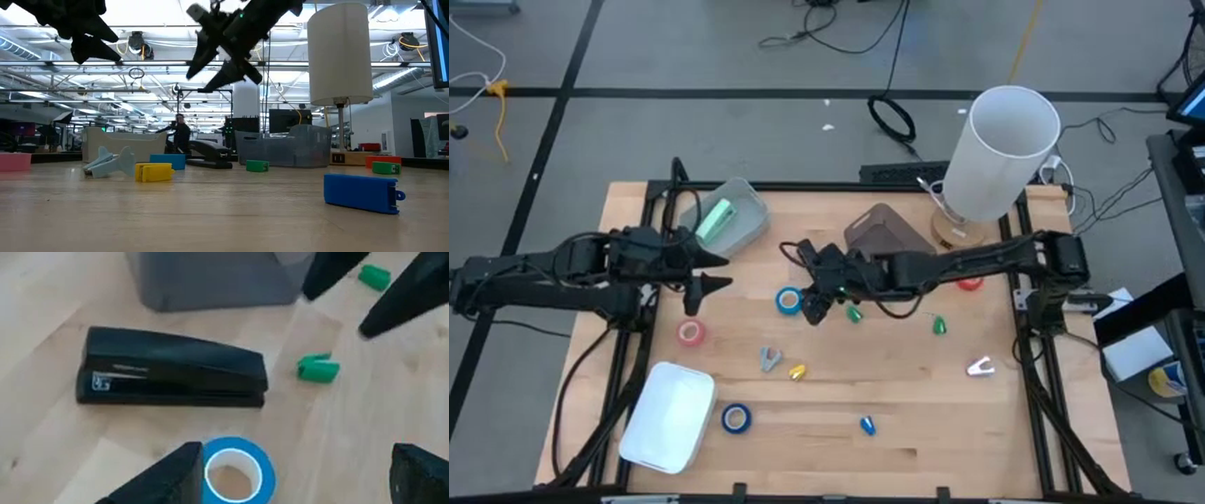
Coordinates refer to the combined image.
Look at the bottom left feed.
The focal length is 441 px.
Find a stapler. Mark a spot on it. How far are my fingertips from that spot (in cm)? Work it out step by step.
Where the fingertips would meet: pixel (293, 456), depth: about 11.0 cm
Stapler: pixel (171, 367), depth: about 33.5 cm
Ahead = object depth - fingertip depth = 33.5 - 11.0 = 22.5 cm
Right of the fingertips: about -7.2 cm
Down from the fingertips: about -2.8 cm
Distance = sqrt(ahead^2 + right^2 + down^2) = sqrt(22.5^2 + (-7.2)^2 + (-2.8)^2) = 23.8 cm
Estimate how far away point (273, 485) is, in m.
0.318
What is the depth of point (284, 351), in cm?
44.3
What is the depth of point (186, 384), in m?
0.352
